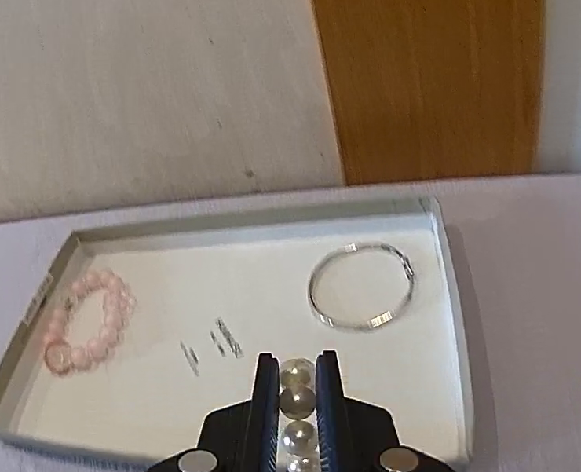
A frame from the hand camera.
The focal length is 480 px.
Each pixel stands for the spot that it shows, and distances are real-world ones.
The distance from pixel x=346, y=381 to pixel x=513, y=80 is 0.243 metres.
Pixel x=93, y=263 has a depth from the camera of 0.390 metres.
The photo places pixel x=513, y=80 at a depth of 0.319 metres.
